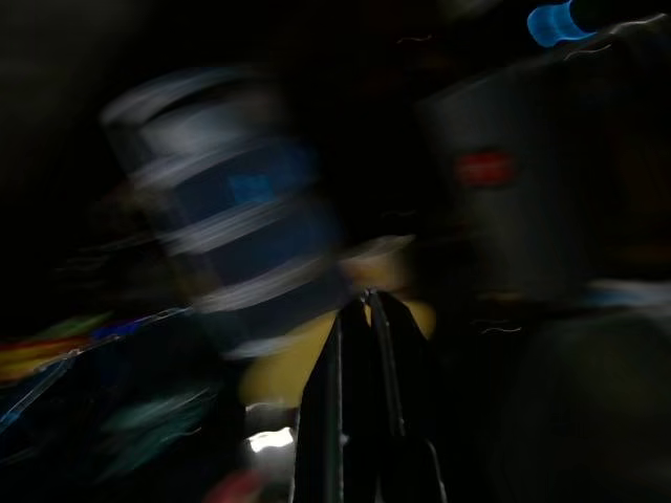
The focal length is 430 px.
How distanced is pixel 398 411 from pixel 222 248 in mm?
598

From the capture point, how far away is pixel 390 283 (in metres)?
0.607

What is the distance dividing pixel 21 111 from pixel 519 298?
1.007 metres

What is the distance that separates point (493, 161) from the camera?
41.0cm

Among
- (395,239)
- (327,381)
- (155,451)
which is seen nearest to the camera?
(327,381)

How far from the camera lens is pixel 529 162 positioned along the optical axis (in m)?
0.396

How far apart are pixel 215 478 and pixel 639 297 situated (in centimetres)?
43.4

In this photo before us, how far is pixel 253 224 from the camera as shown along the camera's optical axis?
0.628 metres

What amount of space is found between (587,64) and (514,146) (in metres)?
0.092

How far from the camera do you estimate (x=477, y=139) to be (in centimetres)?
41.3

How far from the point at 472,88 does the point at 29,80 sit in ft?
2.852

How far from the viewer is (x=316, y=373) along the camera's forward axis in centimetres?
8.0

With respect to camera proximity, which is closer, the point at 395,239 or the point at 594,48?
the point at 594,48

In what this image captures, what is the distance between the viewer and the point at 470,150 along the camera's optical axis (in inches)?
16.62

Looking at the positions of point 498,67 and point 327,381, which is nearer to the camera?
point 327,381

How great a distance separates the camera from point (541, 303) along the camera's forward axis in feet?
1.461

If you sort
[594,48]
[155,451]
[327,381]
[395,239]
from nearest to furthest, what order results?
[327,381] → [594,48] → [155,451] → [395,239]

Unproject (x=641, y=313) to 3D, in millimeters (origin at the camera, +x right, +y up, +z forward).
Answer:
(289, -70, 395)

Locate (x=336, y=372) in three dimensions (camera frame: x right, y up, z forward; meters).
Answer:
(0.000, -0.024, 0.076)

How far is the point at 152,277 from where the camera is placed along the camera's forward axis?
2.797 feet

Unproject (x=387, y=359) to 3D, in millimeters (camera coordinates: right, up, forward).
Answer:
(9, -22, 77)

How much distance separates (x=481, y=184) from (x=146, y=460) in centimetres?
45.4

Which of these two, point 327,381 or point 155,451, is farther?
point 155,451
